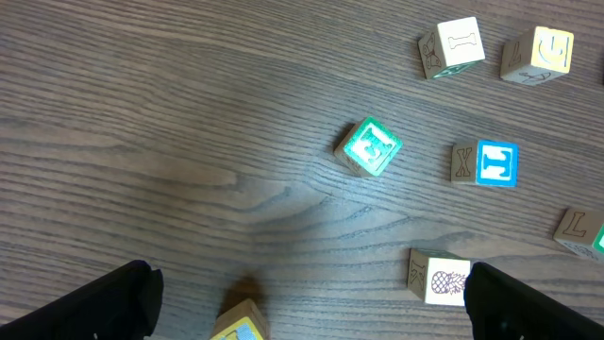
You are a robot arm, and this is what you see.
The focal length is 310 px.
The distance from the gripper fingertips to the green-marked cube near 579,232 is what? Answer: 0.247 m away.
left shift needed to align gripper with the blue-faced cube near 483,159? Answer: No.
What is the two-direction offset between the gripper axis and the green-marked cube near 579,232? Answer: Move 0.208 m right and 0.070 m down.
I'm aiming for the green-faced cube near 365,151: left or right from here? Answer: I'd say right.
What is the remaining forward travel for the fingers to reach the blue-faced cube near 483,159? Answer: 0.121 m ahead.
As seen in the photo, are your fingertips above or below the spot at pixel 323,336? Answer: In the photo, the fingertips are above the spot at pixel 323,336.
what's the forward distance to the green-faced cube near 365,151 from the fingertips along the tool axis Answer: 0.116 m along the approach axis.
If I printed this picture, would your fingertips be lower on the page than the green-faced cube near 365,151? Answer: Yes.
